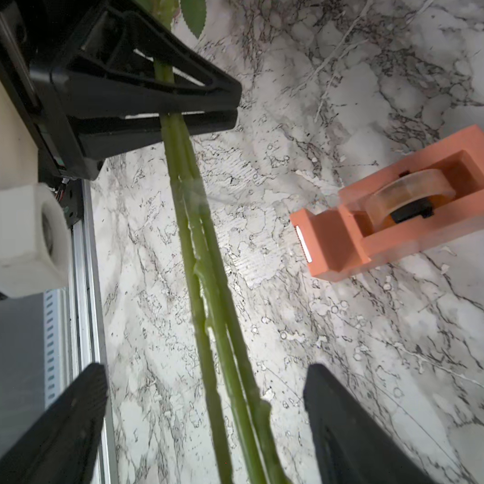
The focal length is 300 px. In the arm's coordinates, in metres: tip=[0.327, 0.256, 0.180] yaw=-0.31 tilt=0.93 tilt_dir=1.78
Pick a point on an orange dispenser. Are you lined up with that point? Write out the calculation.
Orange dispenser: pixel (451, 189)
Spot straight below the gripper: (218, 381)
Error right in the picture ≈ 0.085 m
Error up in the picture ≈ 0.082 m
Picture right, in the arm's axes = (cos(yaw), sin(yaw)) = (cos(-0.31), sin(-0.31)) = (0.952, -0.305)
Picture up, in the arm's axes = (-sin(yaw), cos(yaw)) = (0.305, 0.952)
Move = error right * picture right + error up * picture up = 0.085 * (0.952, -0.305) + 0.082 * (0.305, 0.952) = (0.106, 0.052) m
New position = tip + move = (0.327, 0.256) + (0.106, 0.052) = (0.433, 0.308) m
Distance to move = sqrt(0.106^2 + 0.052^2) = 0.118 m
Lined up (within 0.02 m)? 0.118 >= 0.02, so no
